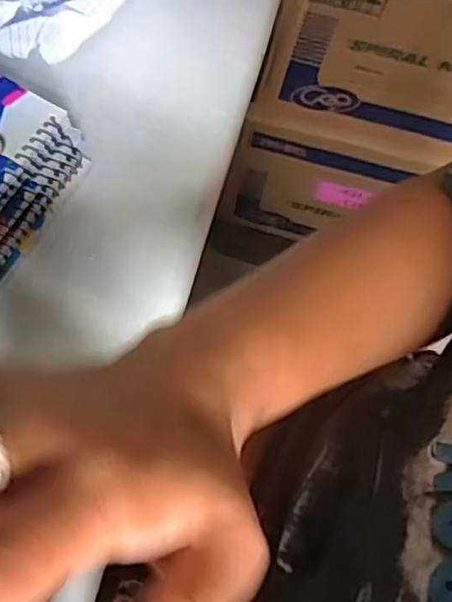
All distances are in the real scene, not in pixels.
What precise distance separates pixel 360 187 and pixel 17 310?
2.173 ft

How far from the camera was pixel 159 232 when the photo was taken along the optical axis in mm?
405

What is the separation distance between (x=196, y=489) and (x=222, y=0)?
0.396 meters

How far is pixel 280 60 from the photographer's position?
0.762 metres

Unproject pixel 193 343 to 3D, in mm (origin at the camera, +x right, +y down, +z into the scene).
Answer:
(-13, 14, 233)

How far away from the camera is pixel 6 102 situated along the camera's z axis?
0.359 metres

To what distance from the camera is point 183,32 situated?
1.496ft

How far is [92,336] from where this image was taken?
0.371 m

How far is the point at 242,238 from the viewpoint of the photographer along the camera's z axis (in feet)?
3.923

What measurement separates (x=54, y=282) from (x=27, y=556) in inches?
10.77

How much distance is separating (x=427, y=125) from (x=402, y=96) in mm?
58

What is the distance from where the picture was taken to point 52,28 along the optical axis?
16.57 inches

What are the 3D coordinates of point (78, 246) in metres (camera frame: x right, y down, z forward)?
(-0.092, -0.034, 0.396)

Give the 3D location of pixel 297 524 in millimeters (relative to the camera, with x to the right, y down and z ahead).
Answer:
(41, 137, 433)

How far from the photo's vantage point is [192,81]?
0.446 m

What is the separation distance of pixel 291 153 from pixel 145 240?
53.9cm

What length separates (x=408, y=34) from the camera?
683 mm
